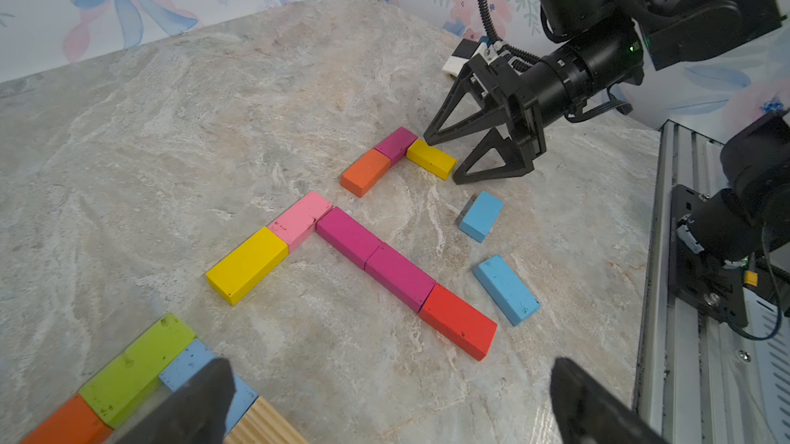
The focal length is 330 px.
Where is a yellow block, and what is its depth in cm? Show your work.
Location: (236, 274)
Endpoints: (234, 248), (262, 279)
Size in the image = sqrt((262 - 234)^2 + (279 - 248)^2) = 42 px
True size ≈ 3.5 cm
Depth = focal length * true size / size in the image = 330 * 3.5 / 42 = 27.5 cm
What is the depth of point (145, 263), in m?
0.279
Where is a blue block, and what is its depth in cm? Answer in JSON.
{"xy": [494, 272], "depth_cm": 31.5}
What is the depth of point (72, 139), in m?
0.350
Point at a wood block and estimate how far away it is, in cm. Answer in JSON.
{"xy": [71, 433], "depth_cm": 19.3}
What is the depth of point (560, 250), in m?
0.367
